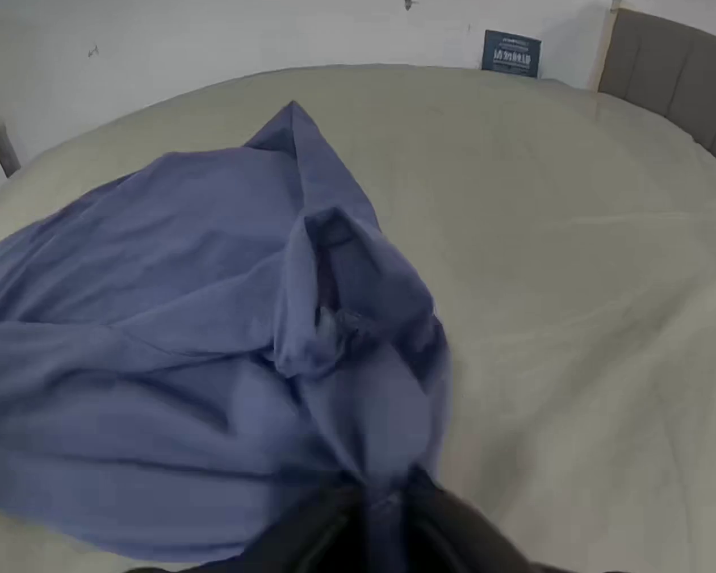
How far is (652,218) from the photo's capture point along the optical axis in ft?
0.665

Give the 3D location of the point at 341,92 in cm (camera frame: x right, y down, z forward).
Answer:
(-3.5, -33.5, 49.9)

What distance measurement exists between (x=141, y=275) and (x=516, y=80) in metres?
0.797

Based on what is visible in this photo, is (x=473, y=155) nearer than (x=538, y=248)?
No

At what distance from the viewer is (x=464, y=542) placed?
0.052 meters

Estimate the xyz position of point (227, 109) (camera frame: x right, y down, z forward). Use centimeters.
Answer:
(-25.4, -34.3, 53.7)

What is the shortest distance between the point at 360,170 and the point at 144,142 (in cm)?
49.5

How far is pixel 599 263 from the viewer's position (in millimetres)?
173

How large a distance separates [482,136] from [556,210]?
5.65 inches

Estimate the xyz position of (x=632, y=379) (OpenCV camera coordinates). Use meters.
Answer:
(0.136, 0.042, 0.116)

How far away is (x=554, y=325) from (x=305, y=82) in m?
0.729

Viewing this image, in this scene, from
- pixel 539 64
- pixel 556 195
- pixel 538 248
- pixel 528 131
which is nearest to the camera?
pixel 538 248

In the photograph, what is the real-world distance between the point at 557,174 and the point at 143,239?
34.5 cm

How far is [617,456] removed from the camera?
0.096 meters

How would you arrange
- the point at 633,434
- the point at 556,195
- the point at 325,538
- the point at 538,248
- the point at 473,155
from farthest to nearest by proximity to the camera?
the point at 473,155
the point at 556,195
the point at 538,248
the point at 633,434
the point at 325,538

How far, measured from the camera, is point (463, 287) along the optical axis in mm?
170

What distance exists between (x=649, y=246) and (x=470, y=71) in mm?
740

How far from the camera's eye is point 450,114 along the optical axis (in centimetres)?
36.6

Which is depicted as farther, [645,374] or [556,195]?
[556,195]

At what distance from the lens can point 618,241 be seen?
18.6cm

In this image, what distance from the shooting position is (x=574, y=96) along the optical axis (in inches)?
19.64

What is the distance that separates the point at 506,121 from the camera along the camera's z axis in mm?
346

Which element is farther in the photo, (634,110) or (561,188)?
(634,110)
